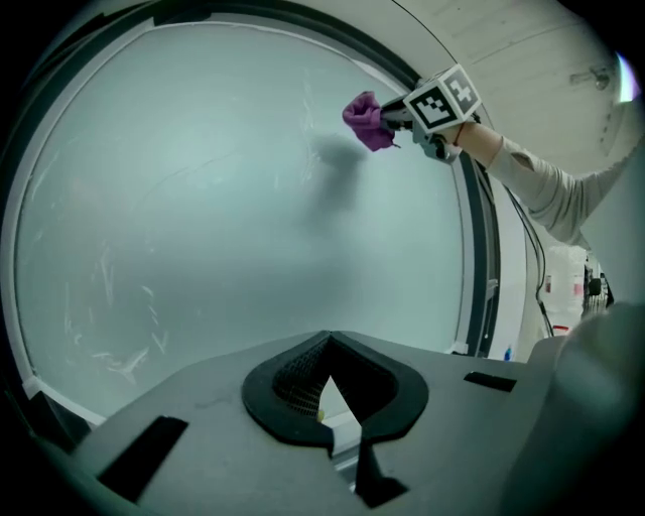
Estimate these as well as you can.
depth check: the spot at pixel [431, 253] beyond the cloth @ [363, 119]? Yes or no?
yes

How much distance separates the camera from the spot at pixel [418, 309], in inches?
approximately 15.7 in

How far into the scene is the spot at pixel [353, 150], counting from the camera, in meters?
approximately 0.299 m

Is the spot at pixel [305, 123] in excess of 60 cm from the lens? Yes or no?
no

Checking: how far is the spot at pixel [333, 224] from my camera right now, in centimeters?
approximately 27.1 cm

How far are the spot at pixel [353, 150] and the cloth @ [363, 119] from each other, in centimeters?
approximately 8.3 cm

